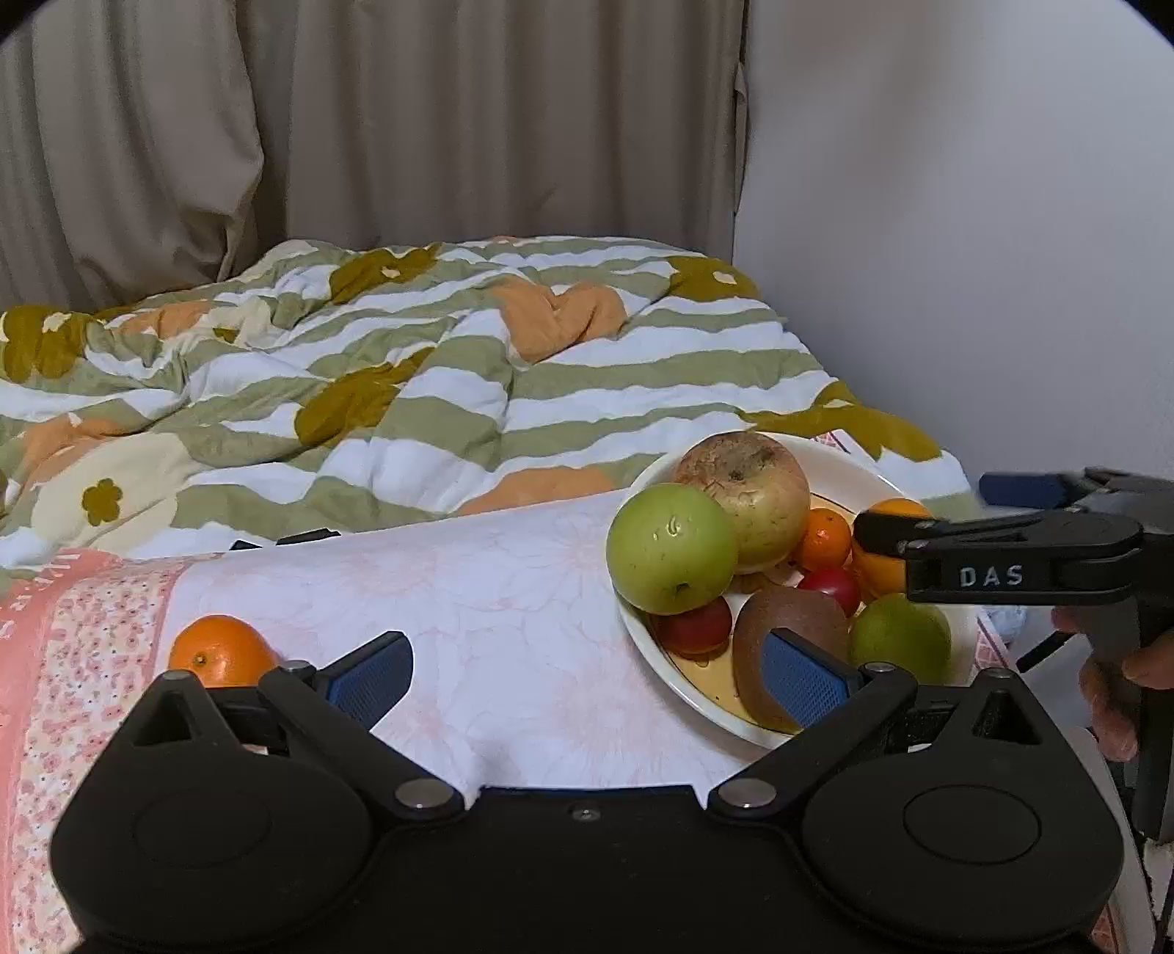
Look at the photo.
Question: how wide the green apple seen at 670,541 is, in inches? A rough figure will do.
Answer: From the image, the width of the green apple seen at 670,541 is estimated at 2 in.

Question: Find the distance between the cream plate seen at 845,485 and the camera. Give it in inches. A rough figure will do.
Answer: The camera sees the cream plate seen at 845,485 at a depth of 12 in.

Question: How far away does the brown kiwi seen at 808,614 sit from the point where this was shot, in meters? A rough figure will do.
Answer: Looking through the camera, the brown kiwi seen at 808,614 is about 0.22 m away.

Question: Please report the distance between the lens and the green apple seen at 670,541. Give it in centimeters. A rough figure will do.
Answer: The green apple seen at 670,541 sits 21 cm from the camera.

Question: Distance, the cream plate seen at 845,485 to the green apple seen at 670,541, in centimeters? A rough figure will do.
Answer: The distance of the cream plate seen at 845,485 from the green apple seen at 670,541 is about 17 cm.

